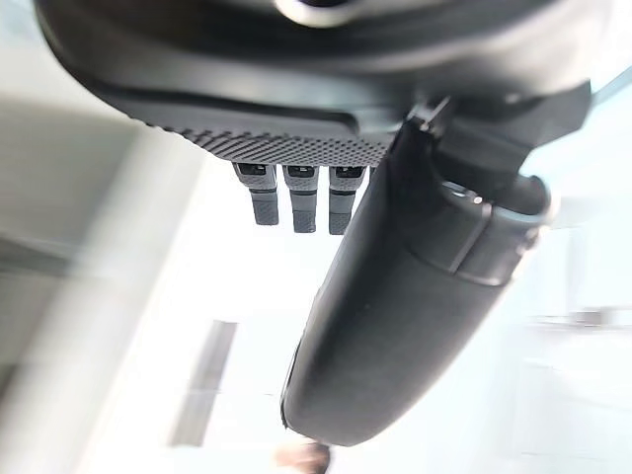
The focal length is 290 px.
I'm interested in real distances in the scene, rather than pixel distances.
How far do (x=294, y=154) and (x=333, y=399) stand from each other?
6.7 centimetres

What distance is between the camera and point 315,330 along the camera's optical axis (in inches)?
2.78

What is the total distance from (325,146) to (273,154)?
18 millimetres

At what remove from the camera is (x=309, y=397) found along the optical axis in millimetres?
79

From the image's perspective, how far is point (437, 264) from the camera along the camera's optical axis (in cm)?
5.0

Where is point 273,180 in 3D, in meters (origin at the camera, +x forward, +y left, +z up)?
(0.145, 0.028, 0.035)

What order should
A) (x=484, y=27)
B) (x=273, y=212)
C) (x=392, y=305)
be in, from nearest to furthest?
(x=484, y=27), (x=392, y=305), (x=273, y=212)

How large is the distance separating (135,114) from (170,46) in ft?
0.057

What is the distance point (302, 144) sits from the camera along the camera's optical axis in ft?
0.243

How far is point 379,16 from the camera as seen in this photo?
0.037m

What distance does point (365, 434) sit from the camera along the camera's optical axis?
8.1 centimetres

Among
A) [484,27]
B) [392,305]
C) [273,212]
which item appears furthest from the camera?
[273,212]

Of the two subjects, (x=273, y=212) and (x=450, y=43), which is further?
(x=273, y=212)

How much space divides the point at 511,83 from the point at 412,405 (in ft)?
0.229

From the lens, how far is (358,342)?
0.063 metres

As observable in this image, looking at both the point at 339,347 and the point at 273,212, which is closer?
the point at 339,347

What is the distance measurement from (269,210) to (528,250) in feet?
0.447

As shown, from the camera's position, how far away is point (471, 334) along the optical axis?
60mm

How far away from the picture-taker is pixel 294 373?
83 millimetres

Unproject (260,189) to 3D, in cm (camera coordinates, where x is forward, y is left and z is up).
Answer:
(14.1, 3.3, 3.0)

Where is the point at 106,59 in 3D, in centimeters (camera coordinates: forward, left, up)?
(4.1, 3.1, 2.7)

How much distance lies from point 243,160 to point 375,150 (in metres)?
0.043

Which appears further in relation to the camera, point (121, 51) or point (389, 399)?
point (389, 399)
